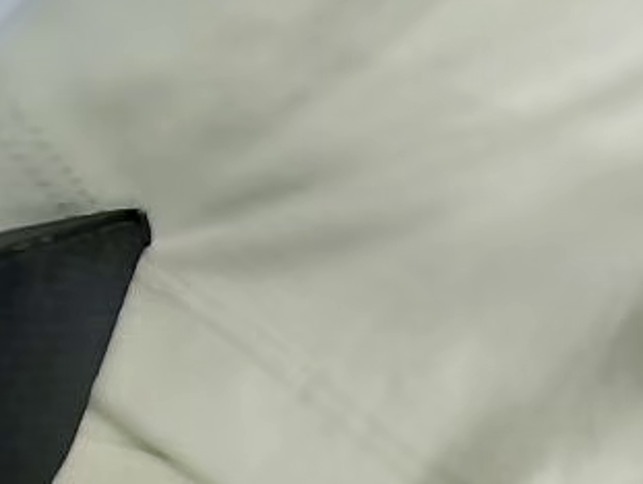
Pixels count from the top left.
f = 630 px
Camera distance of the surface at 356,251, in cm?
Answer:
10.6 cm
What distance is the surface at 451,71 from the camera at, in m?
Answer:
0.106 m
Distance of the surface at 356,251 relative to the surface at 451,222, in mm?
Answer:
18 mm
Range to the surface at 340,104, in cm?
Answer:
10.3 cm
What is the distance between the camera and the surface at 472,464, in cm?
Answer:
10.5 cm
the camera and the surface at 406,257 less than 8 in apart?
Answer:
Yep
